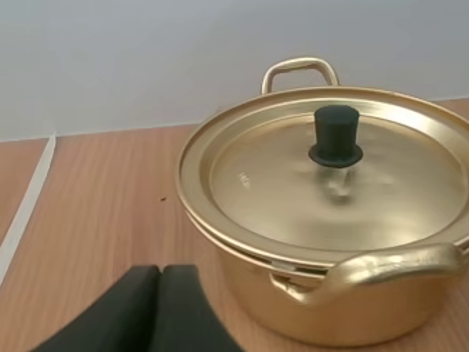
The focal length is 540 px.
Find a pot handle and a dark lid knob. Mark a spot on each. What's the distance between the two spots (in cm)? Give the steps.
Pot handle: pixel (388, 265), depth: about 19.2 cm
Dark lid knob: pixel (335, 151), depth: about 27.3 cm
Offset in the image plane: about 4.4 cm
Depth offset = 27.3 - 19.2 = 8.1 cm
Total distance = sqrt(offset in the image plane^2 + depth offset^2) = sqrt(4.4^2 + 8.1^2) = 9.2 cm
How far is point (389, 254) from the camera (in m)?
0.194
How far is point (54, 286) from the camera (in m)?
0.326
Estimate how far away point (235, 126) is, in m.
0.325
